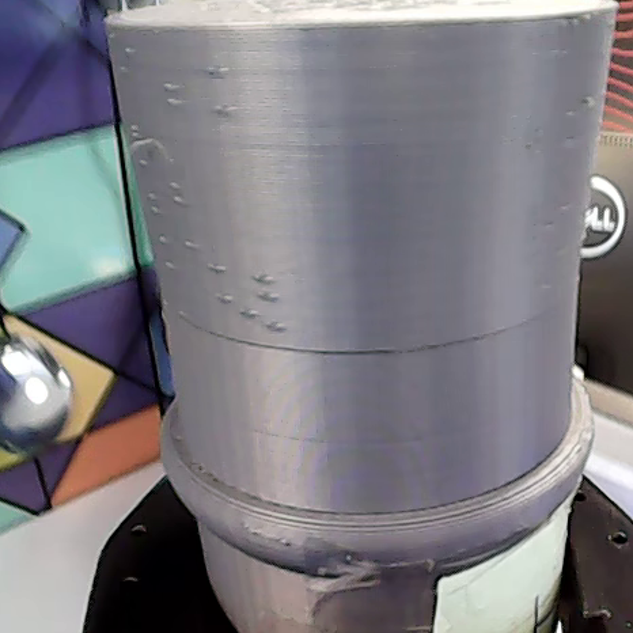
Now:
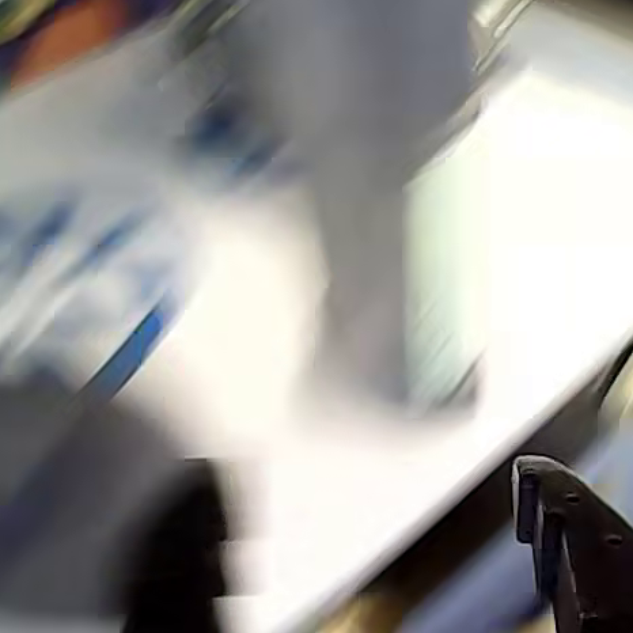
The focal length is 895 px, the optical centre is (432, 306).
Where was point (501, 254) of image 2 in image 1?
out of view
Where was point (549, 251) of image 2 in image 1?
out of view
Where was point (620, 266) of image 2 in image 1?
out of view
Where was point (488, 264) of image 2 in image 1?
out of view
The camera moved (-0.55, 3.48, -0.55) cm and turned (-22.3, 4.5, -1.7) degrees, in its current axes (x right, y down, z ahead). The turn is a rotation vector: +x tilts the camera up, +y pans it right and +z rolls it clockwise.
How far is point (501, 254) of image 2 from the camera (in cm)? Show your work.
In image 1: out of view, so can't triangulate
Estimated depth ≈ 23.8 cm
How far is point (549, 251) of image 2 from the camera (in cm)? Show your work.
In image 1: out of view, so can't triangulate
Estimated depth ≈ 23.8 cm
